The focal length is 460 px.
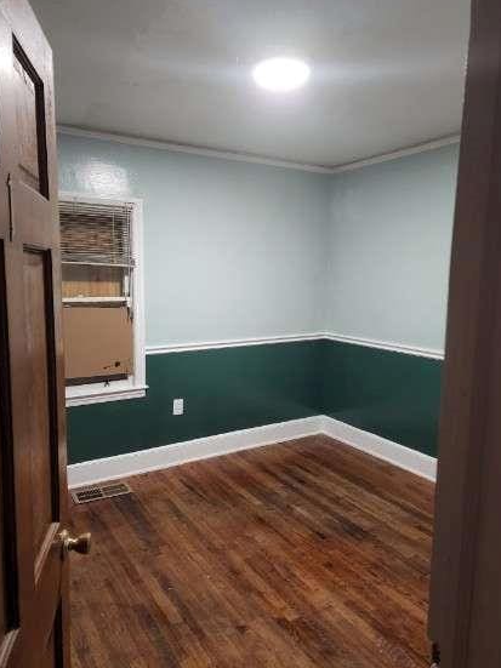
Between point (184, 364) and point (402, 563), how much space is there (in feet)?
6.31

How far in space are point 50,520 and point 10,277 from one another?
584mm

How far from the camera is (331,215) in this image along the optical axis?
3.97m

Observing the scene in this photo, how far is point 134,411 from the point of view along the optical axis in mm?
3257

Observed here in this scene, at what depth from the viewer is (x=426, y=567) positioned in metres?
2.29

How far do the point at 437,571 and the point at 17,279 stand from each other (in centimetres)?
73

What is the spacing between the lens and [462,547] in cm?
49

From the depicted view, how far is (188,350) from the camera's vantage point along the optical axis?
11.2ft

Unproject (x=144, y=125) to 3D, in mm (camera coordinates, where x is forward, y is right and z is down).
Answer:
(2765, -643, -1271)

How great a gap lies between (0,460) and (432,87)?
237cm

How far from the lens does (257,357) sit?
376 cm

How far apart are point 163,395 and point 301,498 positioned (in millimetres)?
1224

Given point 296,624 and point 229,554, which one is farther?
point 229,554

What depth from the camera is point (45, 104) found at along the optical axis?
97 centimetres

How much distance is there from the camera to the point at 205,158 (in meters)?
3.31

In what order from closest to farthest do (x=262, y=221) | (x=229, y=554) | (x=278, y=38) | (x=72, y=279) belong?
1. (x=278, y=38)
2. (x=229, y=554)
3. (x=72, y=279)
4. (x=262, y=221)

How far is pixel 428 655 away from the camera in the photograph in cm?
178

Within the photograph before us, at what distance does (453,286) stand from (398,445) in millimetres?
3253

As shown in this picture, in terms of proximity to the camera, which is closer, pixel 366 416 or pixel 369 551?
pixel 369 551

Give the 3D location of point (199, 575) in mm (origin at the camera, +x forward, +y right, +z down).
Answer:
(2213, -248, 1174)

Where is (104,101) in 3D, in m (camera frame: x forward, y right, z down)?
(2.38, -0.76, -1.22)

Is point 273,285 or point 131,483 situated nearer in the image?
point 131,483

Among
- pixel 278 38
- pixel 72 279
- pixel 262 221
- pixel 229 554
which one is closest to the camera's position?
pixel 278 38
